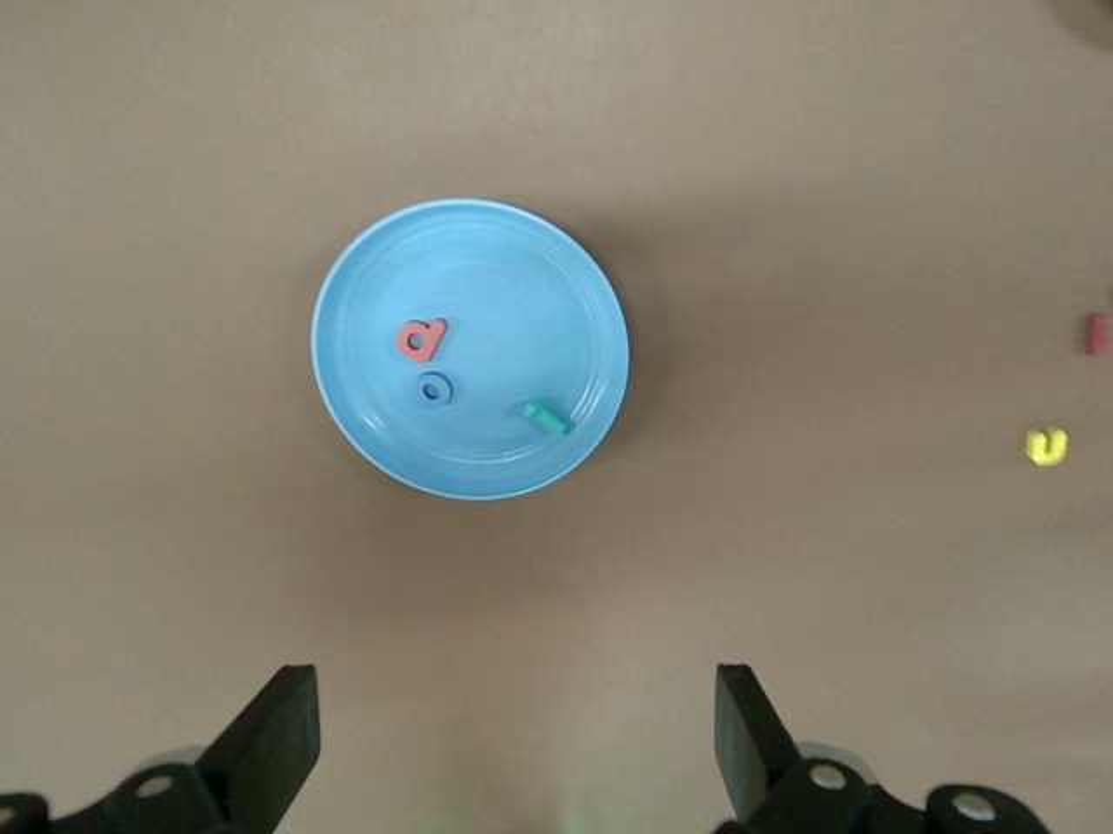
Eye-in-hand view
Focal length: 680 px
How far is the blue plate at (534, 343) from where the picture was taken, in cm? 43.7 centimeters
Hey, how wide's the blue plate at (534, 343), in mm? 195 millimeters
